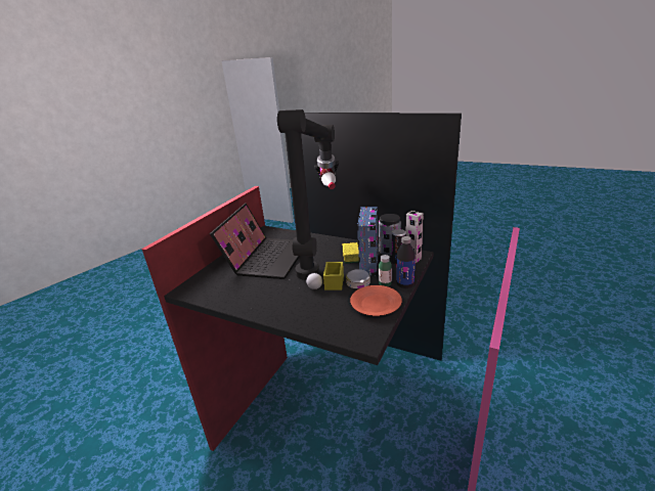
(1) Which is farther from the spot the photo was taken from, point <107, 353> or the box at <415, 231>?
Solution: Point <107, 353>.
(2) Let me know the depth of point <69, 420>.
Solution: 2.07 meters.
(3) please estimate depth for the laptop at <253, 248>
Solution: 1.66 meters.
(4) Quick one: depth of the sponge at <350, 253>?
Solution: 1.53 meters.
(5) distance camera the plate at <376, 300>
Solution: 1.31 meters.
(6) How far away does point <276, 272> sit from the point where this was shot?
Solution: 1.50 meters.
